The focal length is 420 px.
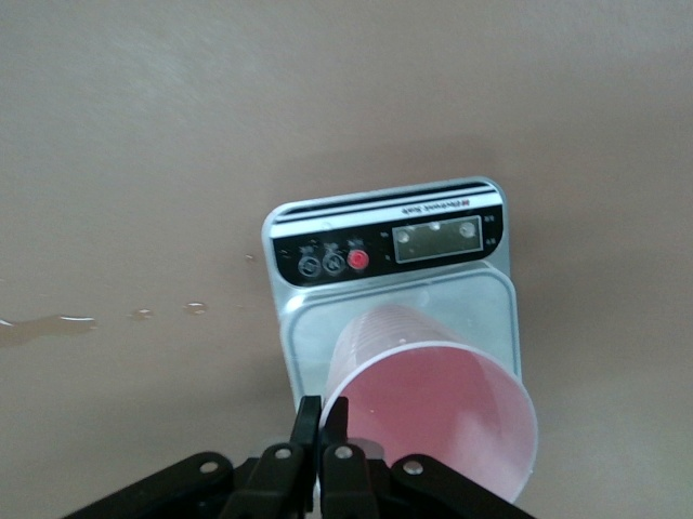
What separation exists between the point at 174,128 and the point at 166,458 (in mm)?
225

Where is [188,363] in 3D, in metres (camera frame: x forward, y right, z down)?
(0.280, -0.108, 0.067)

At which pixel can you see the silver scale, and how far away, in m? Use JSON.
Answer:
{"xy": [390, 243], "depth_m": 0.255}

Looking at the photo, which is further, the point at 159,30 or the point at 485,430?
the point at 159,30

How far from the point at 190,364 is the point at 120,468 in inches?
3.73

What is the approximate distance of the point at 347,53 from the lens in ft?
0.80

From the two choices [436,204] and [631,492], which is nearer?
[436,204]

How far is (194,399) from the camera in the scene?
0.940 feet

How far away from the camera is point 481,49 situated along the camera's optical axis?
0.25 meters

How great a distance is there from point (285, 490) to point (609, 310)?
0.29 meters

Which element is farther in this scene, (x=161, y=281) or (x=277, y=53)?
(x=161, y=281)

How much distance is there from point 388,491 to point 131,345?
22.4 centimetres

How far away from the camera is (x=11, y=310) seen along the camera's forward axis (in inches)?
10.19

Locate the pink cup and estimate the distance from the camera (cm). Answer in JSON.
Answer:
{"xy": [433, 411], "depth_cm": 22.7}

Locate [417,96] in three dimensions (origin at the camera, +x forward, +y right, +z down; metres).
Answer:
(0.255, 0.041, -0.102)

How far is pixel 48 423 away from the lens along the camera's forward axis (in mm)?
279

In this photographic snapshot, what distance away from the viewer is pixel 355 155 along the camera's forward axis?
0.26m

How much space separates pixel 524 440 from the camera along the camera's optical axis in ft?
0.56

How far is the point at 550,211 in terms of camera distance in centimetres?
28.1
